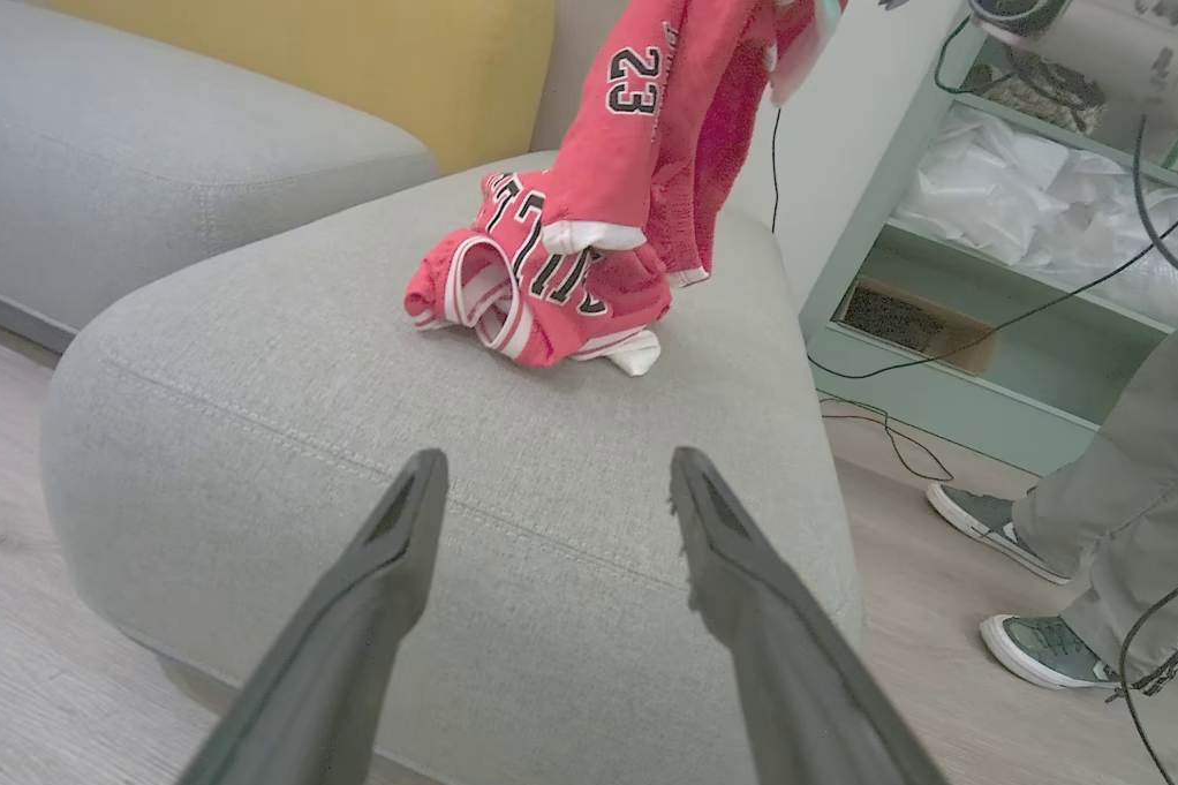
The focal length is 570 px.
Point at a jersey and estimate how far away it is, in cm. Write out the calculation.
Pixel: (554, 307)
Endpoints: (446, 237), (663, 314)
Span in the image = √((663 − 446)² + (314 − 237)²) = 230 px
Actual span ≈ 15.3 cm
Distance from the camera = focal length × actual span / span in the image = 570 × 15.3 / 230 = 37.9 cm
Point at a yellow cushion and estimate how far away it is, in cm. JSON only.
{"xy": [425, 61], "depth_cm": 99.1}
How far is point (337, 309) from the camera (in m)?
0.388
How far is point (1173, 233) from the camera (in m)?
1.073
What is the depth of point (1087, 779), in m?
0.652
